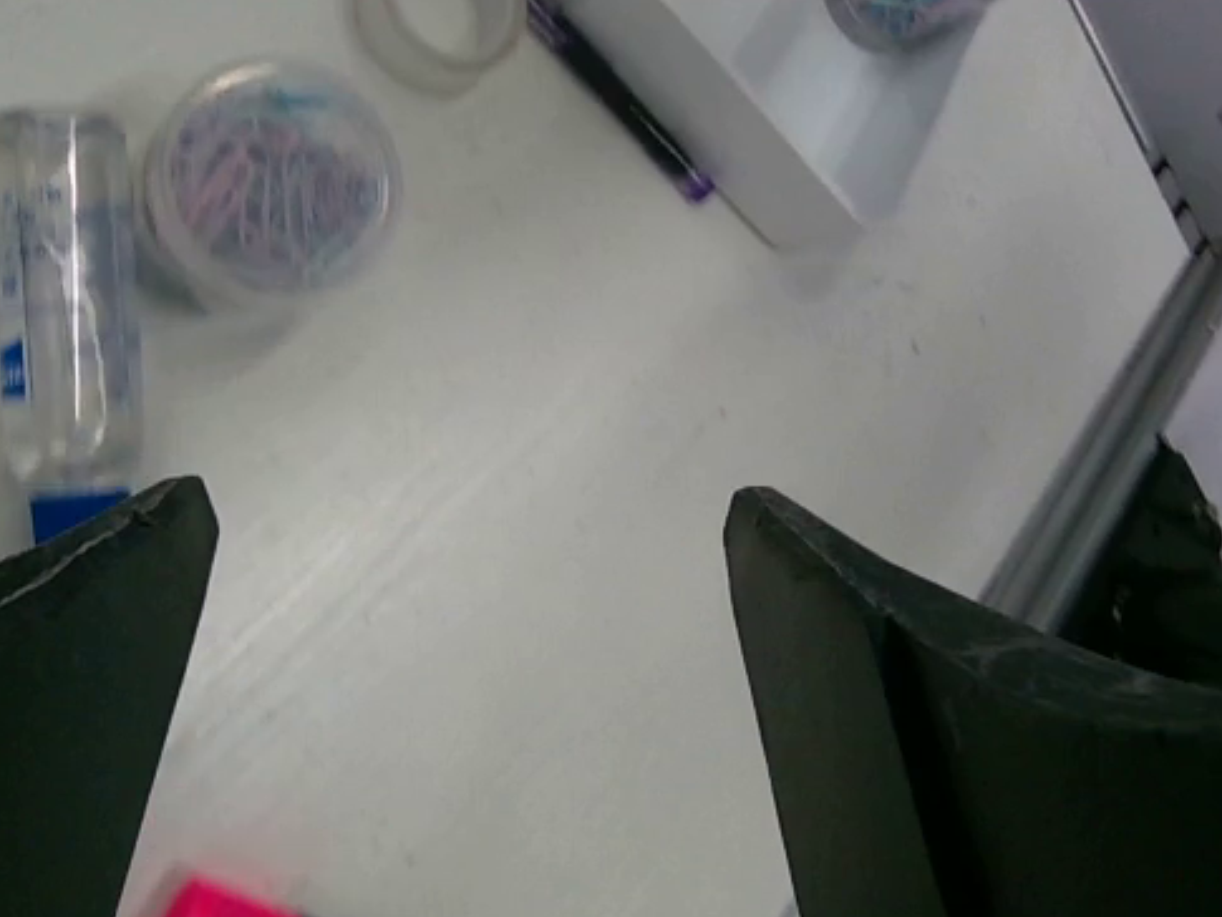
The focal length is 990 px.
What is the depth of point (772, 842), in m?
0.361
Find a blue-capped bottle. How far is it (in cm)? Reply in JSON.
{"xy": [56, 165], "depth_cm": 23.3}
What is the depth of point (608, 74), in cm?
34.9
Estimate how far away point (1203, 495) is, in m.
0.519
